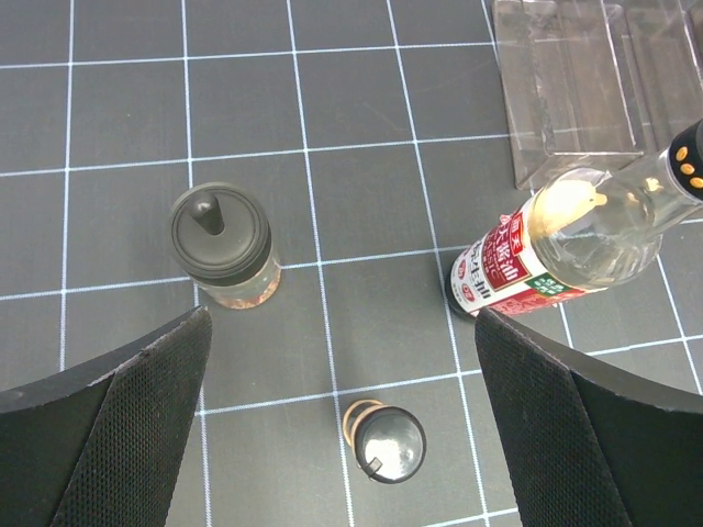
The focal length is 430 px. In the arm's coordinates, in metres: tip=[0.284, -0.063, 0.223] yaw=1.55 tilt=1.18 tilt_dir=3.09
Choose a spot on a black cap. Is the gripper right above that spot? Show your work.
Black cap: at (221, 231)
Going straight down, the gripper lands at: (324, 364)
Offset right in the image ≈ -0.064 m
Offset up in the image ≈ 0.067 m
Image right, in the arm's axes = (cos(yaw), sin(yaw)) = (cos(1.55), sin(1.55)) = (0.021, 1.000)
Image up, in the arm's axes = (-sin(yaw), cos(yaw)) = (-1.000, 0.021)
Move = offset right × image right + offset up × image up = -0.064 × (0.021, 1.000) + 0.067 × (-1.000, 0.021) = (-0.068, -0.063) m
Goal = tip + move = (0.284, -0.063) + (-0.068, -0.063) = (0.216, -0.126) m
Distance to move = √((-0.068)² + (-0.063)²) = 0.093 m
Lined up (within 0.02 m)? 0.093 ≥ 0.02, so no
